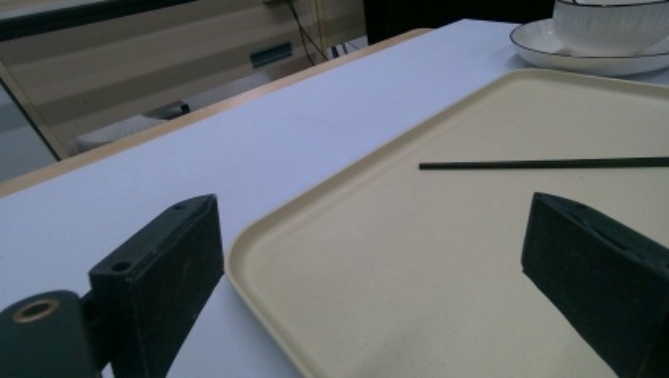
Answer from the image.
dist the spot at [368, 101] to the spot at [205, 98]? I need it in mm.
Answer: 1294 millimetres.
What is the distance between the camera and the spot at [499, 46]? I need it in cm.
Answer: 48.3 centimetres.
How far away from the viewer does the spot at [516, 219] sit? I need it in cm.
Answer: 20.9 centimetres.
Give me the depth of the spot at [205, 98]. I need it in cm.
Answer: 149.1 centimetres.
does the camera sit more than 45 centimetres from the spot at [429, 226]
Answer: No.
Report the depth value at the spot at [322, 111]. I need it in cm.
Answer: 38.0 centimetres.
